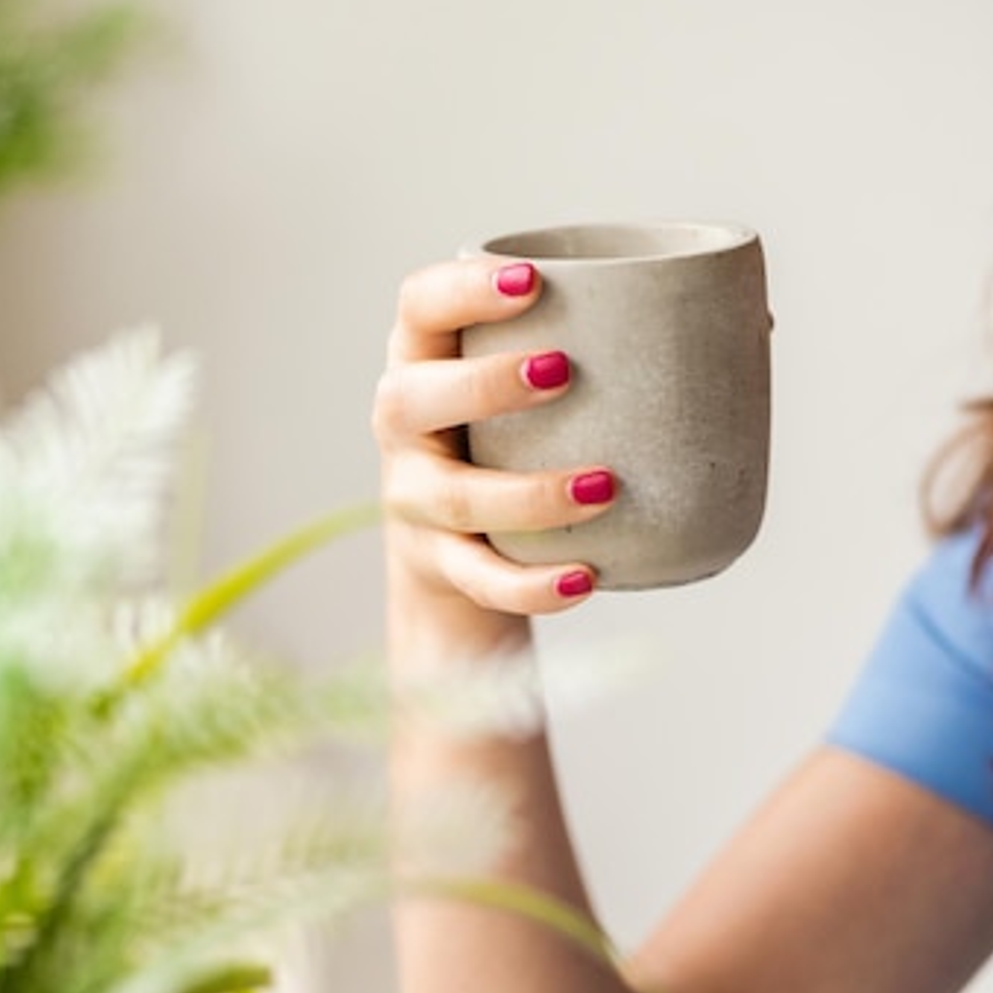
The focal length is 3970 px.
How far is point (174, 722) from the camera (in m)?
0.749
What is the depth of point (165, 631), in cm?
76.6
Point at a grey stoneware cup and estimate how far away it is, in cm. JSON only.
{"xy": [642, 393], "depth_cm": 98.0}
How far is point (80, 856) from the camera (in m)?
0.760
